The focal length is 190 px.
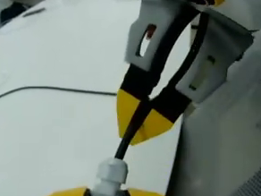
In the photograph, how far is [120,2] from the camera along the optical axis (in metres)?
0.988

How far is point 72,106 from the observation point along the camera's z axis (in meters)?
0.435

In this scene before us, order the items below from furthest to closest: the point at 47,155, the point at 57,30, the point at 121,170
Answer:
1. the point at 57,30
2. the point at 47,155
3. the point at 121,170

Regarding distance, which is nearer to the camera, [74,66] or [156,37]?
[156,37]

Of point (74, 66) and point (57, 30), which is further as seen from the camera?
point (57, 30)

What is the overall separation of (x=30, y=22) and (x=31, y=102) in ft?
2.449

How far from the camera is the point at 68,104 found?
440 millimetres

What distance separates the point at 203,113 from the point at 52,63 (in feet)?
1.593

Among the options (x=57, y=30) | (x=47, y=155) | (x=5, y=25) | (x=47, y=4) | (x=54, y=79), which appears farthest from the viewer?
(x=47, y=4)

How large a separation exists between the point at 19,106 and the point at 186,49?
20.56 inches

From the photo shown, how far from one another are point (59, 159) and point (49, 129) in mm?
85

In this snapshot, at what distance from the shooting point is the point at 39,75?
0.537m

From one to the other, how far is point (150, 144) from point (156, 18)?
26.8cm

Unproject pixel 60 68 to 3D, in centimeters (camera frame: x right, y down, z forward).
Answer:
(-21.5, -9.3, 55.3)

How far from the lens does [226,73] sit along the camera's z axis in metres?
0.114

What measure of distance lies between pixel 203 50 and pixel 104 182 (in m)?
0.106

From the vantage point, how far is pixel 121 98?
15.2 cm

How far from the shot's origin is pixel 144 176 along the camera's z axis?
0.305 meters

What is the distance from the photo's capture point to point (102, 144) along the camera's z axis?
1.167 feet

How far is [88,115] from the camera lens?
41.2 cm

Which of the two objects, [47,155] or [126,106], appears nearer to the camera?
[126,106]

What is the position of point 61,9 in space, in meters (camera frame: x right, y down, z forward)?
(-0.414, -0.557, 1.031)

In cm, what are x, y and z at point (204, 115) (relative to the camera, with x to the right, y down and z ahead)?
(13.3, 3.1, 32.0)
